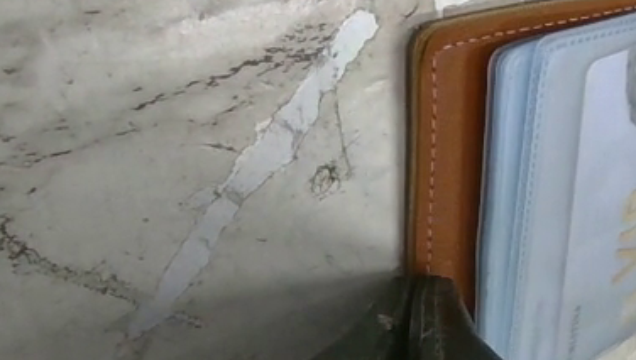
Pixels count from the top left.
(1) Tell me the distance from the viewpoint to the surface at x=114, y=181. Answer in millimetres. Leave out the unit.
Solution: 110
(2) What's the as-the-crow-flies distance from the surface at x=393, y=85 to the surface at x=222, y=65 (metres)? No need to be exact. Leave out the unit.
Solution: 0.03
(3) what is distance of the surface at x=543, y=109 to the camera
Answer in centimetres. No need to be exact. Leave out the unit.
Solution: 13
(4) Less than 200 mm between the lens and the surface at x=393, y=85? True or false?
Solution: True
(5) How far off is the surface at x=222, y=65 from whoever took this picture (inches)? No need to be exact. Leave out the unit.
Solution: 4
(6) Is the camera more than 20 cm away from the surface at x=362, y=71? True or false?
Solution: False
